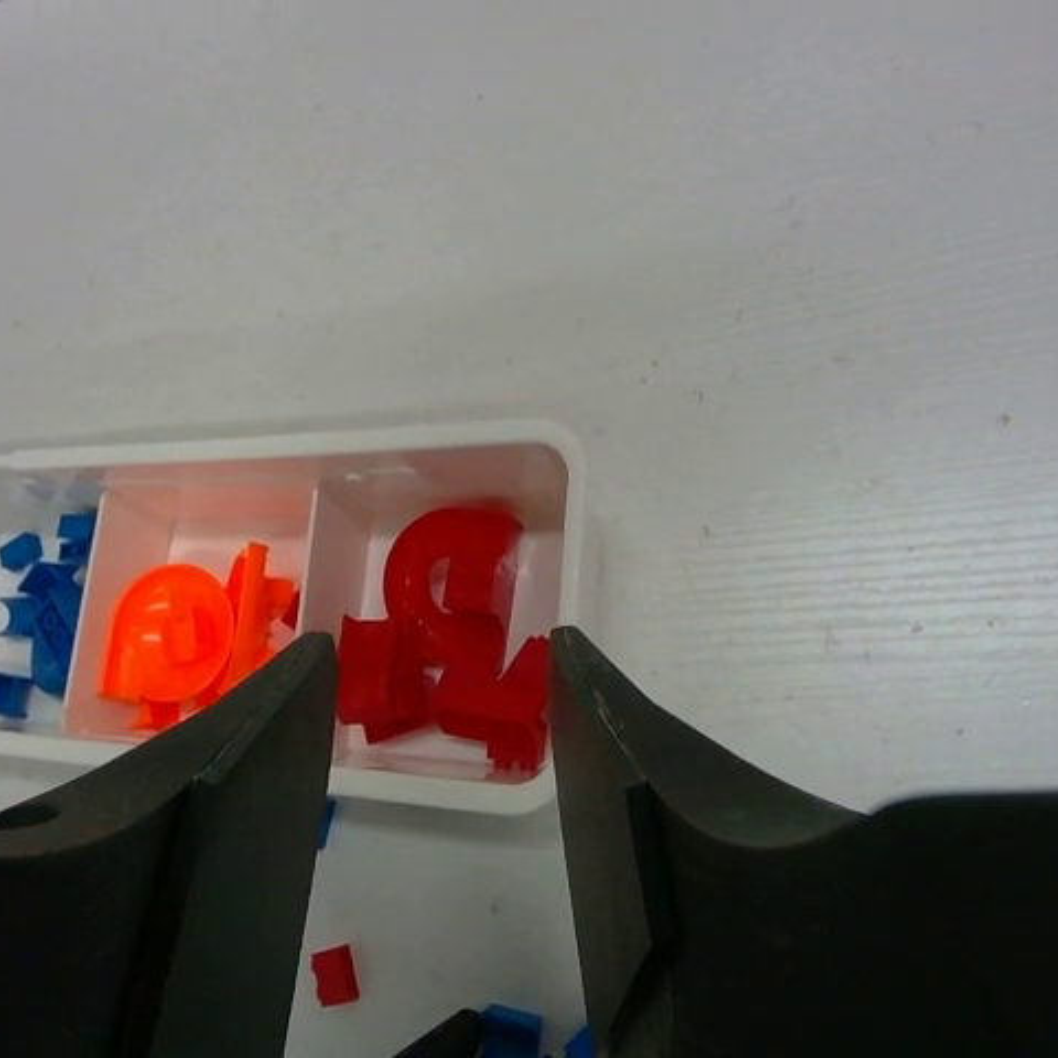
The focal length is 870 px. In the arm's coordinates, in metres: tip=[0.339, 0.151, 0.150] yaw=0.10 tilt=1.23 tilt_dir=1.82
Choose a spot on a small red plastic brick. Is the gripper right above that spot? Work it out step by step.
Small red plastic brick: at (338, 986)
Spot straight below the gripper: (615, 724)
Error right in the picture ≈ -0.090 m
Error up in the picture ≈ -0.076 m
Picture right, in the arm's axes = (cos(yaw), sin(yaw)) = (cos(0.10), sin(0.10)) = (0.995, 0.100)
Picture up, in the arm's axes = (-sin(yaw), cos(yaw)) = (-0.100, 0.995)
Move = error right × picture right + error up × picture up = -0.090 × (0.995, 0.100) + (-0.076) × (-0.100, 0.995) = (-0.082, -0.085) m
Target = tip + move = (0.339, 0.151) + (-0.082, -0.085) = (0.257, 0.066) m
Length of the move = √((-0.082)² + (-0.085)²) = 0.118 m
Lined up (within 0.02 m)? 0.118 ≥ 0.02, so no
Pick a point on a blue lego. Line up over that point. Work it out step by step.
Blue lego: at (18, 552)
Spot straight below the gripper: (615, 724)
Error right in the picture ≈ -0.240 m
Error up in the picture ≈ 0.078 m
Picture right, in the arm's axes = (cos(yaw), sin(yaw)) = (cos(0.10), sin(0.10)) = (0.995, 0.100)
Picture up, in the arm's axes = (-sin(yaw), cos(yaw)) = (-0.100, 0.995)
Move = error right × picture right + error up × picture up = -0.240 × (0.995, 0.100) + 0.078 × (-0.100, 0.995) = (-0.247, 0.054) m
Target = tip + move = (0.339, 0.151) + (-0.247, 0.054) = (0.092, 0.205) m
Length of the move = √((-0.247)² + 0.054²) = 0.253 m
Lined up before moving (within 0.02 m)? 0.253 ≥ 0.02, so no
